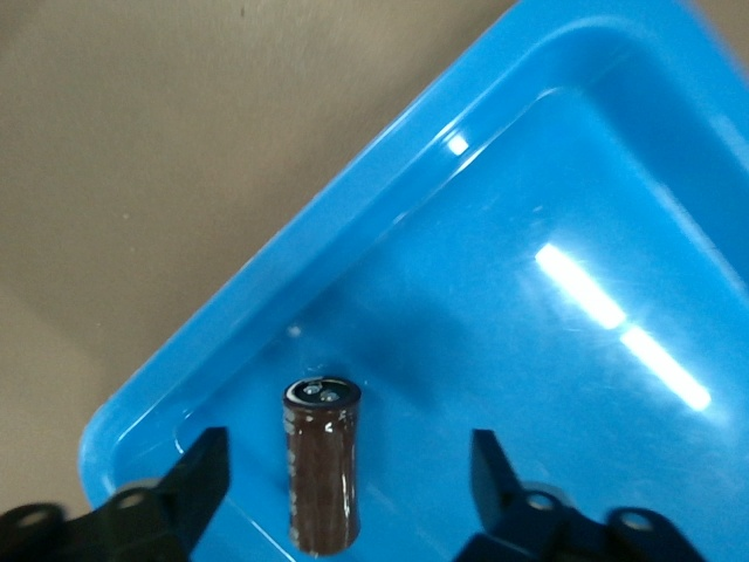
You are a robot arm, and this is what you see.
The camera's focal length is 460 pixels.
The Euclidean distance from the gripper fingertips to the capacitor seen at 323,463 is 10 mm.
